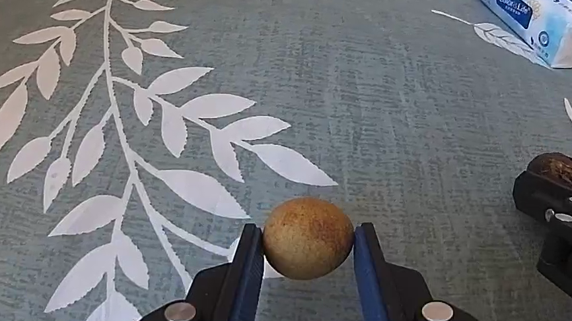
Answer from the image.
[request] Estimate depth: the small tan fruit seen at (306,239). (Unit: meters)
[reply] The small tan fruit seen at (306,239) sits about 0.113 meters away.
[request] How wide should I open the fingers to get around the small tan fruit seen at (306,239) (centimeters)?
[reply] 2.7 centimeters or so.
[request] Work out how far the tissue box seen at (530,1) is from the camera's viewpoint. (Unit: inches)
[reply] 11.4 inches from the camera.
